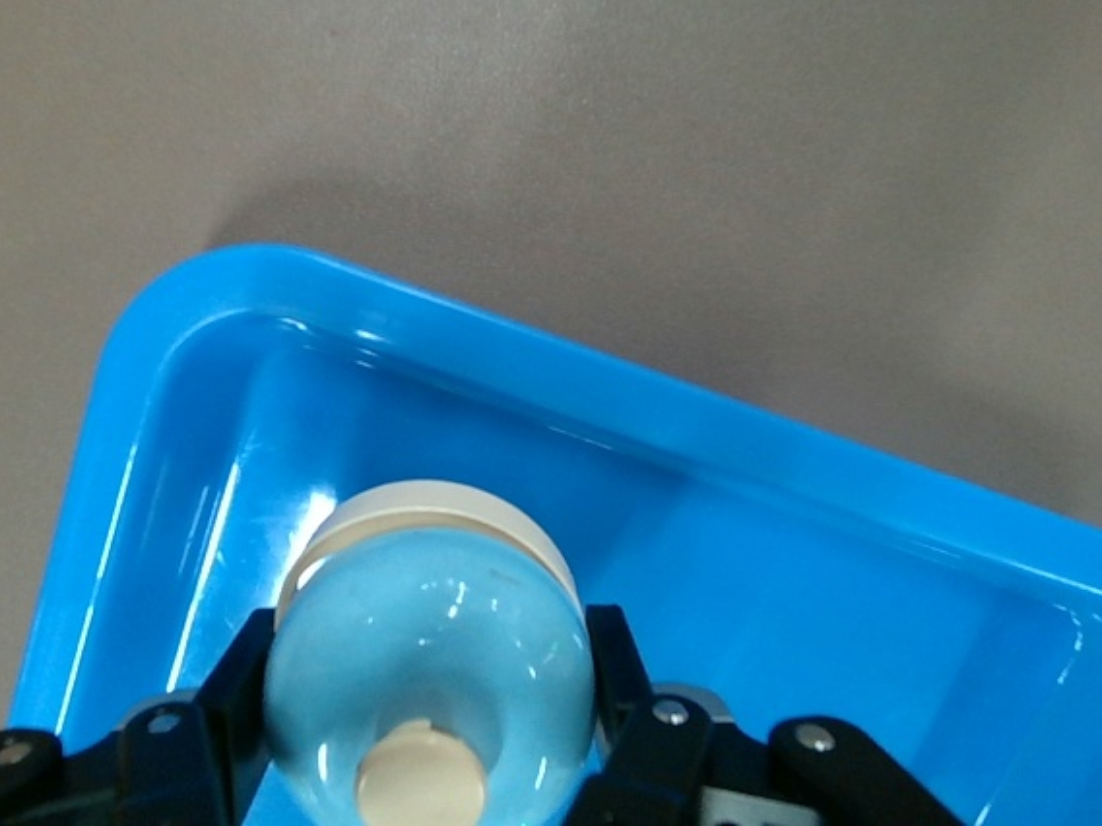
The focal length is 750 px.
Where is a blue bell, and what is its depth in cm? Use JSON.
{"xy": [425, 660], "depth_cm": 11.2}
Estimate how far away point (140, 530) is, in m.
0.160
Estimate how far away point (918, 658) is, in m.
0.187
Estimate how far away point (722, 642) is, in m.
0.187
